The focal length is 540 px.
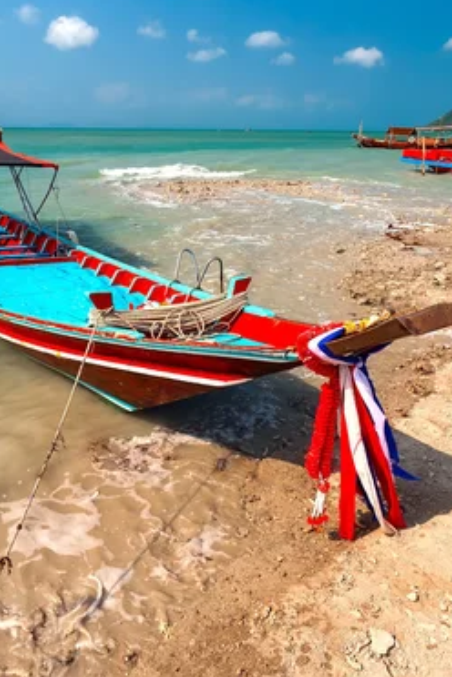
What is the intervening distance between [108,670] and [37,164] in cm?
991

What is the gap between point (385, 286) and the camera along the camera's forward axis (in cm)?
1255

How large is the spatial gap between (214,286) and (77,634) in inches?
359

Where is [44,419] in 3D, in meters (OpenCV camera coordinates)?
(-2.52, 1.10, 7.40)

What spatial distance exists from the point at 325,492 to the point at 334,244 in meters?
13.2

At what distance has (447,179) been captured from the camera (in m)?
38.3

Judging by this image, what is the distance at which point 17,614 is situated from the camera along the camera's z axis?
4665 mm

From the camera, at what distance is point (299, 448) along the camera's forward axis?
698 cm

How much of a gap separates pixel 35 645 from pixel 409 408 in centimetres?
530

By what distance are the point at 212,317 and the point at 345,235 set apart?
1325 cm

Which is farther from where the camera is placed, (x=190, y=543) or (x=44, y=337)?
(x=44, y=337)

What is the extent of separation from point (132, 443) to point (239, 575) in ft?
8.20

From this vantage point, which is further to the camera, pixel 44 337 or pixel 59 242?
pixel 59 242

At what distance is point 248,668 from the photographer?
416cm

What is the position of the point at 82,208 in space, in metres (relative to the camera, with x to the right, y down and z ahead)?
(-7.12, -6.50, 25.67)

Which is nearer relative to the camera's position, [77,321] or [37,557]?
[37,557]

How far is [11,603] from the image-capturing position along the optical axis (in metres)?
4.76

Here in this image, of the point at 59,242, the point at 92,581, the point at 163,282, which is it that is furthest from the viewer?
the point at 59,242

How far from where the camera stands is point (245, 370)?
5.60 metres

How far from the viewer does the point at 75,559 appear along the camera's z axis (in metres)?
5.23

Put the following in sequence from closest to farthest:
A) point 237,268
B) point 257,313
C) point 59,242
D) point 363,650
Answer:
point 363,650 < point 257,313 < point 59,242 < point 237,268

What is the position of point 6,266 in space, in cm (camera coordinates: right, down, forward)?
(-462, -152, 1087)

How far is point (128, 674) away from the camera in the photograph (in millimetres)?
4198
